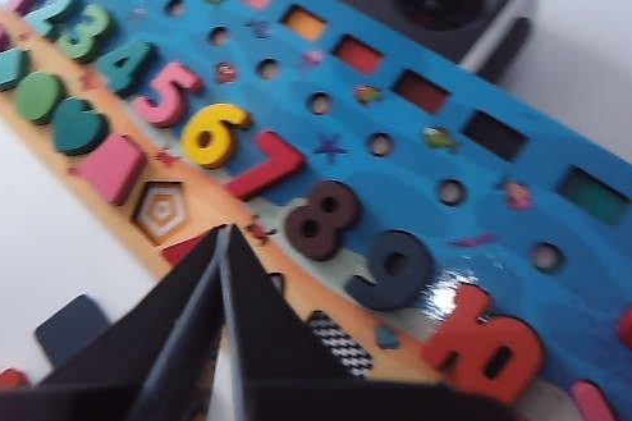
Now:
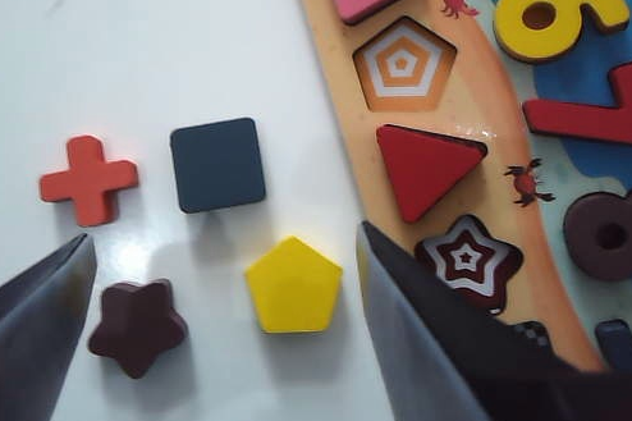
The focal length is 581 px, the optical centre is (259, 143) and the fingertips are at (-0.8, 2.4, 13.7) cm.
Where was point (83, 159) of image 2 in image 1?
out of view
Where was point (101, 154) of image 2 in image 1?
out of view
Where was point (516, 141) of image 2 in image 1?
[240, 212]
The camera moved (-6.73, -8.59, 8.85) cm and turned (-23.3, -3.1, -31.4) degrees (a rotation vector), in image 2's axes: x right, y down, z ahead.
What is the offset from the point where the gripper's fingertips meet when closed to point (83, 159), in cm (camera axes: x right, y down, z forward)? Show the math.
In image 1: out of view, so can't triangulate
Depth by eye ≈ 21.5 cm
Right of the camera = (x − centre x) × depth ÷ focal length = (83 − 259) × 21.5 ÷ 581 = -6.5 cm
Down from the camera = (y − centre y) × depth ÷ focal length = (159 − 143) × 21.5 ÷ 581 = 0.6 cm
From the fingertips = (right, down, depth) − fingertips = (-6.5, 0.6, 21.5) − (-0.8, 2.4, 13.7) = (-5.7, -1.8, 7.8) cm
Would closing now pinch that exact spot? no
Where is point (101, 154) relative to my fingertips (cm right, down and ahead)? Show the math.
In image 1: out of view, so can't triangulate
Depth by eye ≈ 22.1 cm
Right of the camera = (x − centre x) × depth ÷ focal length = (101 − 259) × 22.1 ÷ 581 = -6.0 cm
Down from the camera = (y − centre y) × depth ÷ focal length = (154 − 143) × 22.1 ÷ 581 = 0.4 cm
From the fingertips = (right, down, depth) − fingertips = (-6.0, 0.4, 22.1) − (-0.8, 2.4, 13.7) = (-5.2, -2.0, 8.4) cm
Would closing now pinch that exact spot? no
